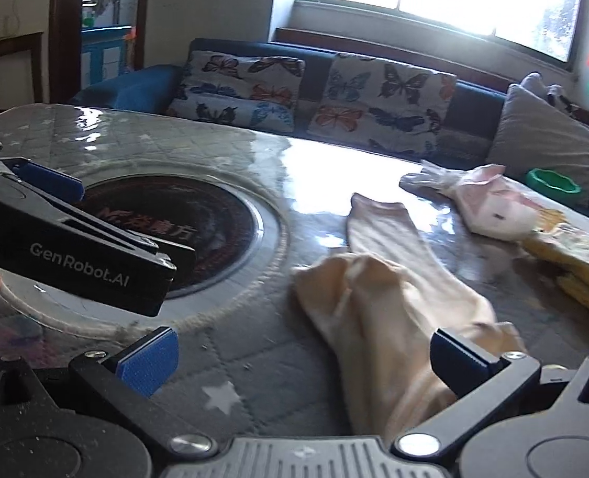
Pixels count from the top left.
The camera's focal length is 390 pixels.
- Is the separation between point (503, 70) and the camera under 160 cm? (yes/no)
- no
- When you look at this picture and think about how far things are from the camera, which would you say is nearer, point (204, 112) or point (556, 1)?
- Checking point (204, 112) against point (556, 1), the one with less depth is point (204, 112).
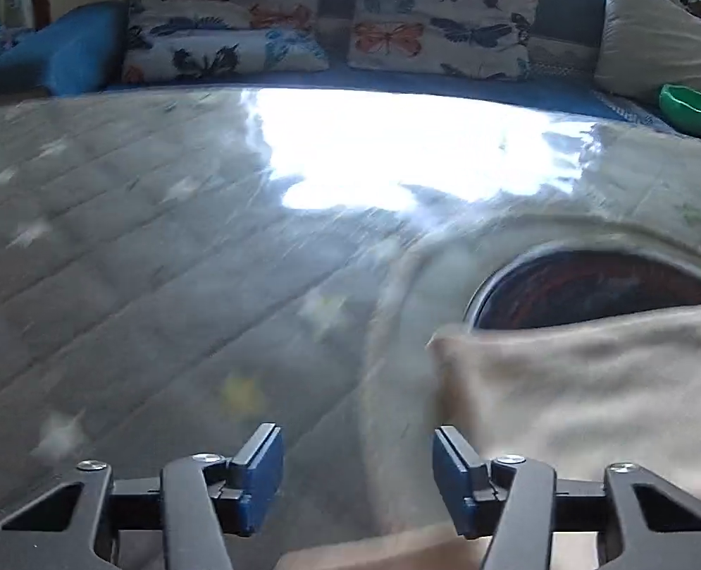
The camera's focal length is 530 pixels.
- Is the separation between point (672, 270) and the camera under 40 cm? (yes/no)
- yes
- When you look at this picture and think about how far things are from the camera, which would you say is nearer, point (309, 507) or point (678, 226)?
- Checking point (309, 507) against point (678, 226), the one with less depth is point (309, 507).
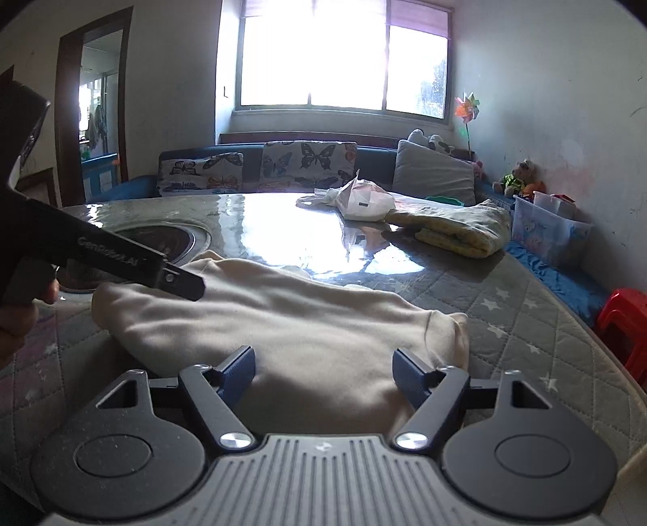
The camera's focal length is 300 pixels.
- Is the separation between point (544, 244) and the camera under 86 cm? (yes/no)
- no
